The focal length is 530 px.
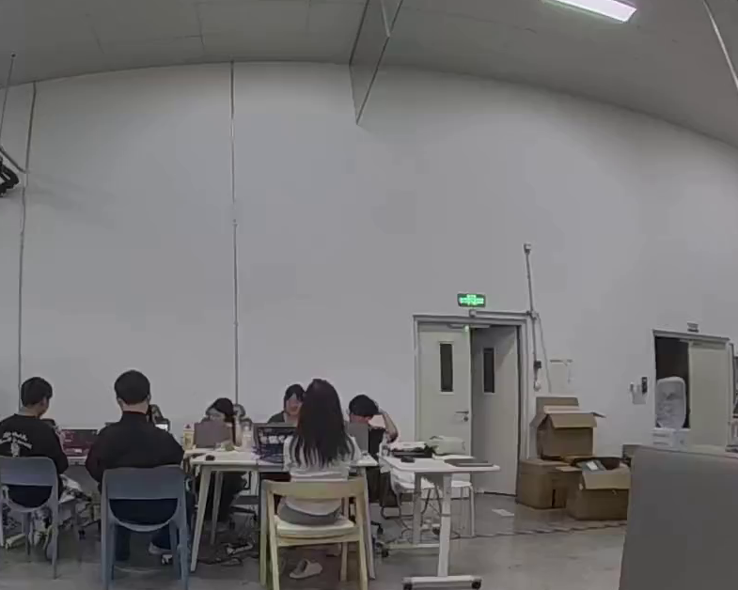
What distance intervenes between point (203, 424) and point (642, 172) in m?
7.29

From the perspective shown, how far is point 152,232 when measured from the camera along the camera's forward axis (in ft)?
19.16

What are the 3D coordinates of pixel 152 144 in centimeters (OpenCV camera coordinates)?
(-249.1, -193.8, 606.8)

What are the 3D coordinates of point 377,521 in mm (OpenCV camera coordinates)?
(140, 1949, 4413)

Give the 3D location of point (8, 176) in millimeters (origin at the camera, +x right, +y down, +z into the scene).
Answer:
(-4069, -1636, 5287)

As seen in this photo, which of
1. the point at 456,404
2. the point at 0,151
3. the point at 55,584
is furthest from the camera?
the point at 456,404

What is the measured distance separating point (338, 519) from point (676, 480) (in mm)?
2088

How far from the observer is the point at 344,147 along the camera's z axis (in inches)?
259.55

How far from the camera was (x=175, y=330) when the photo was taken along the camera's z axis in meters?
5.67

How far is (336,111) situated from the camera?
6684 millimetres

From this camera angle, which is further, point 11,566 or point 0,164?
point 0,164

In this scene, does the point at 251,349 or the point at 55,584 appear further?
the point at 251,349

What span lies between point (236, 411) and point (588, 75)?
6.58 m

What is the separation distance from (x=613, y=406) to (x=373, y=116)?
4809 mm

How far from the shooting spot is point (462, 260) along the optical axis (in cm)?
663.5

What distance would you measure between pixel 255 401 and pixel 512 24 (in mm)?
5471

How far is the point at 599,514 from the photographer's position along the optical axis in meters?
4.90

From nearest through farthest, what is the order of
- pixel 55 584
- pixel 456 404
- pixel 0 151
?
pixel 55 584, pixel 0 151, pixel 456 404

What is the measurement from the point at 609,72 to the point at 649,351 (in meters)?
3.81

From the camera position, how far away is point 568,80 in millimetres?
7258

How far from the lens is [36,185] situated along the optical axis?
5642 mm

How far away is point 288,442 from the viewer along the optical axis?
273.8 centimetres

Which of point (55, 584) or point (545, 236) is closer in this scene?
point (55, 584)
